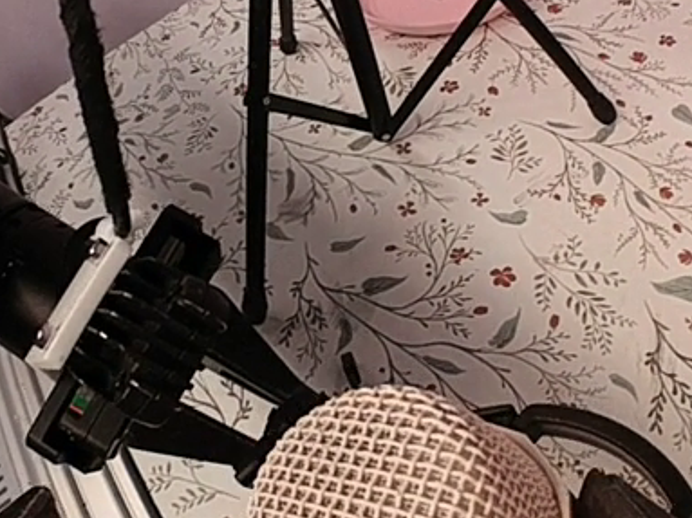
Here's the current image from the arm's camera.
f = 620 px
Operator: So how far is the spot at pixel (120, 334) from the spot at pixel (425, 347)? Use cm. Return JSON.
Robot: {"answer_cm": 28.6}
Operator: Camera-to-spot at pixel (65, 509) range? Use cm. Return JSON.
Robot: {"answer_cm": 38.1}
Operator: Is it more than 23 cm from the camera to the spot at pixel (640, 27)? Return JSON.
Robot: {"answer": true}
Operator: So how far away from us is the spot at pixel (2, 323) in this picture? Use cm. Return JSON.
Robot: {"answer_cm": 19.5}
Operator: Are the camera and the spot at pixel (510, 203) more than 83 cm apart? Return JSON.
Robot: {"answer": false}
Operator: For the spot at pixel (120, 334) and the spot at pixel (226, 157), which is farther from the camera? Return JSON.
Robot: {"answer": "spot at pixel (226, 157)"}
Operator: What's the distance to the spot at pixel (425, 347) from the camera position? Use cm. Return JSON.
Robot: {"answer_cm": 39.4}
